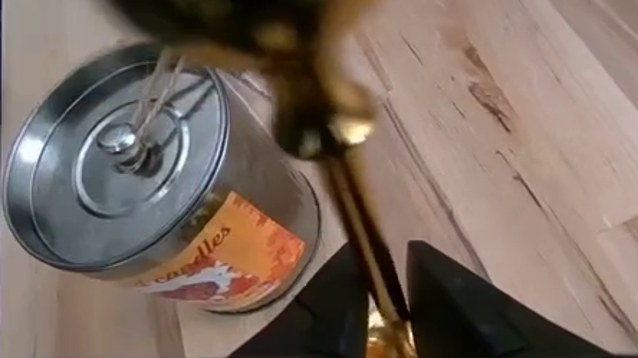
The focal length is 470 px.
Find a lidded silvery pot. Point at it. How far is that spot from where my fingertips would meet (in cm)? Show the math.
Where the fingertips would meet: at (397, 258), depth ≈ 10.9 cm
Lidded silvery pot: at (134, 191), depth ≈ 14.4 cm
Ahead = object depth - fingertip depth = 14.4 - 10.9 = 3.5 cm
Right of the fingertips ≈ -7.8 cm
Down from the fingertips ≈ -1.4 cm
Distance = √(ahead² + right² + down²) = √(3.5² + (-7.8)² + (-1.4)²) = 8.7 cm
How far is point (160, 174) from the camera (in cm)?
14.4
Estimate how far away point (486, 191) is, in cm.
20.4
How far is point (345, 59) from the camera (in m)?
0.25
